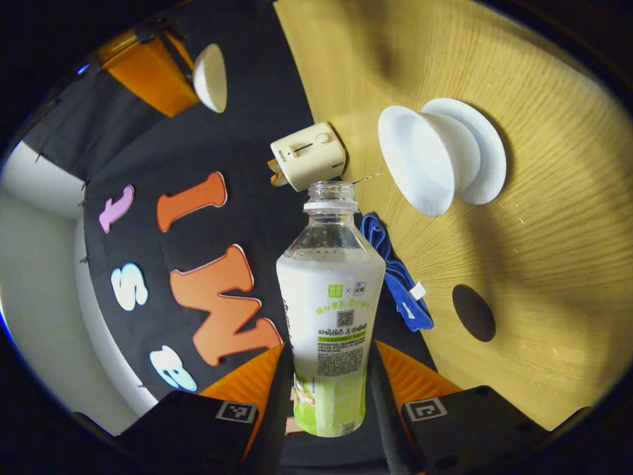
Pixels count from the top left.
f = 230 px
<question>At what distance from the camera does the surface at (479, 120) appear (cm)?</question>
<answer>9.8 cm</answer>
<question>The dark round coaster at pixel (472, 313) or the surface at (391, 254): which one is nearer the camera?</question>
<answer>the dark round coaster at pixel (472, 313)</answer>
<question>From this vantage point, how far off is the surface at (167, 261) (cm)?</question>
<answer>65.3 cm</answer>
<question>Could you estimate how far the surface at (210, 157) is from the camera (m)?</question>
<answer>0.678 m</answer>
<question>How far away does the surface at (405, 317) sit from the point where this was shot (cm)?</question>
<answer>53.7 cm</answer>
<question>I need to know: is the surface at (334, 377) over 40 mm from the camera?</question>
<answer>yep</answer>
